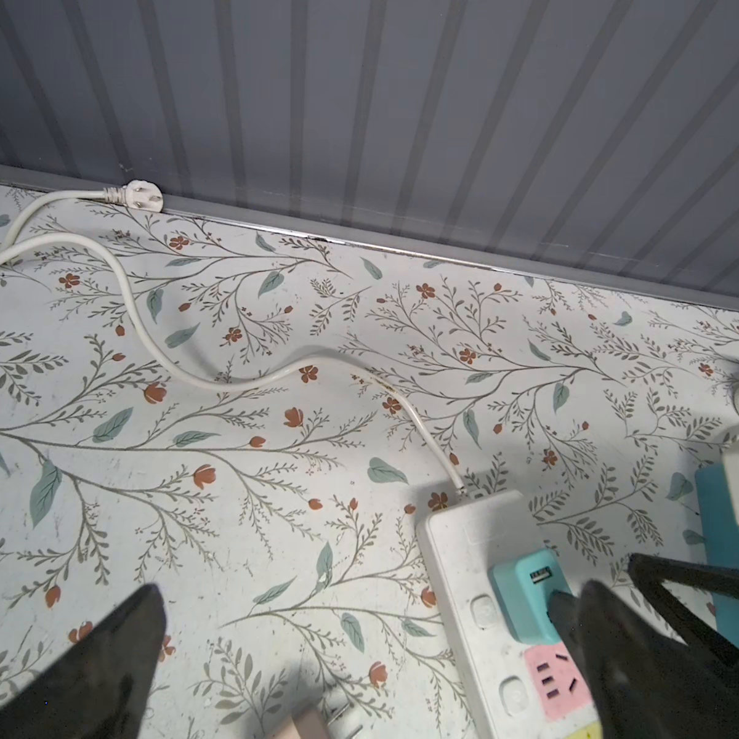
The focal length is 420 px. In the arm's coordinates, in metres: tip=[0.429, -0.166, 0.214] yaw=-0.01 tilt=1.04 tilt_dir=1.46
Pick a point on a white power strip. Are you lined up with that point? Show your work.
White power strip: at (477, 534)
Where the gripper would land if lowered straight down: (312, 638)
Gap right in the image ≈ 0.103 m
Gap up in the image ≈ 0.054 m
Image right, in the arm's axes = (cos(yaw), sin(yaw)) = (cos(-0.01), sin(-0.01)) = (1.000, -0.010)
Image up, in the arm's axes = (-sin(yaw), cos(yaw)) = (0.010, 1.000)
Move = gap right * image right + gap up * image up = 0.103 * (1.000, -0.010) + 0.054 * (0.010, 1.000) = (0.104, 0.053) m
Target = tip + move = (0.429, -0.166) + (0.104, 0.053) = (0.533, -0.113) m
Distance to move = sqrt(0.104^2 + 0.053^2) = 0.117 m
Lined up (within 0.02 m)? 0.117 >= 0.02, so no
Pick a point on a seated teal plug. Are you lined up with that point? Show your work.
Seated teal plug: at (526, 578)
Where the gripper would land if lowered straight down: (312, 638)
Gap right in the image ≈ 0.110 m
Gap up in the image ≈ 0.024 m
Image right, in the arm's axes = (cos(yaw), sin(yaw)) = (cos(-0.01), sin(-0.01)) = (1.000, -0.010)
Image up, in the arm's axes = (-sin(yaw), cos(yaw)) = (0.010, 1.000)
Move = gap right * image right + gap up * image up = 0.110 * (1.000, -0.010) + 0.024 * (0.010, 1.000) = (0.110, 0.023) m
Target = tip + move = (0.429, -0.166) + (0.110, 0.023) = (0.539, -0.143) m
Distance to move = sqrt(0.110^2 + 0.023^2) = 0.112 m
Lined up (within 0.02 m)? 0.112 >= 0.02, so no
